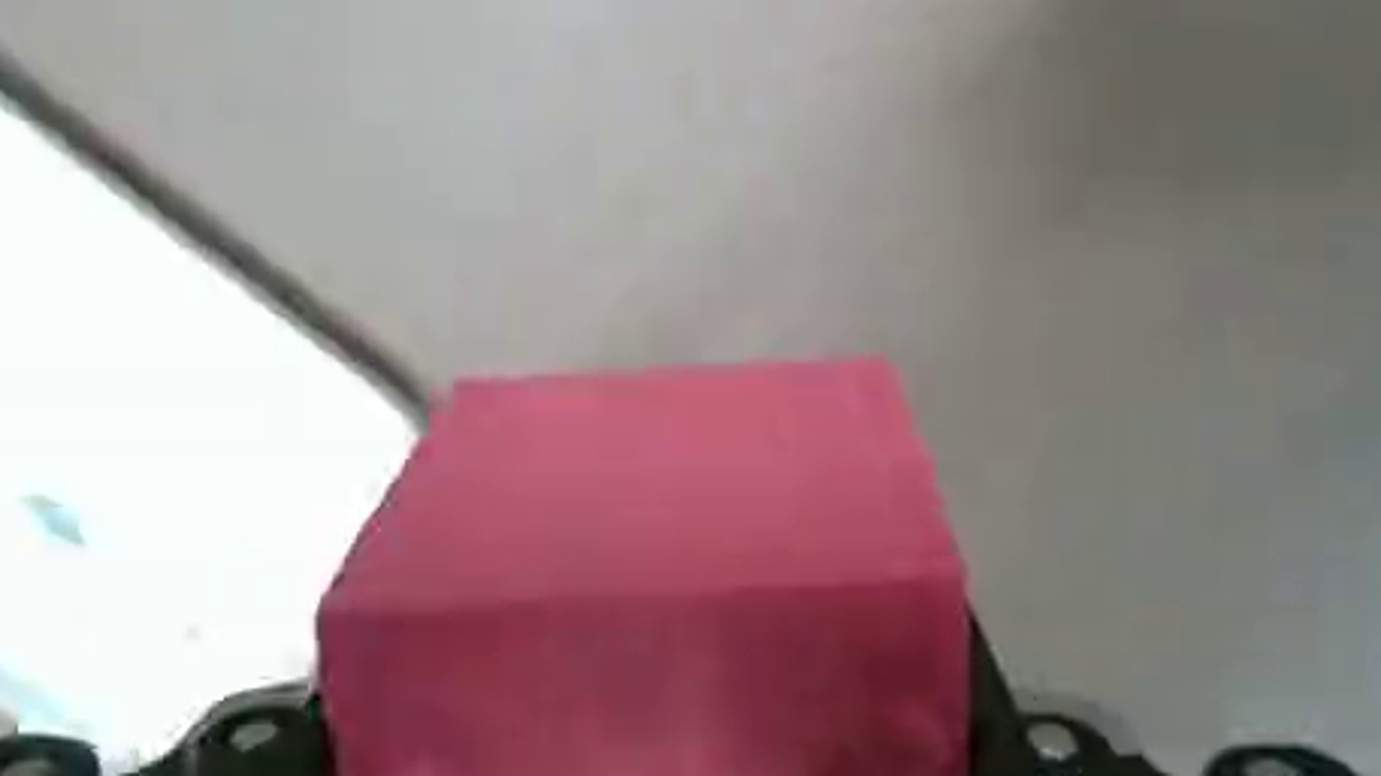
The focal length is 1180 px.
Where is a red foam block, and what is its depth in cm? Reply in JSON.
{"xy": [645, 611], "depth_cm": 11.3}
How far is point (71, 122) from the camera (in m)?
0.35
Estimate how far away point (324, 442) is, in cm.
36.2
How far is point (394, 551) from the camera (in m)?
0.12
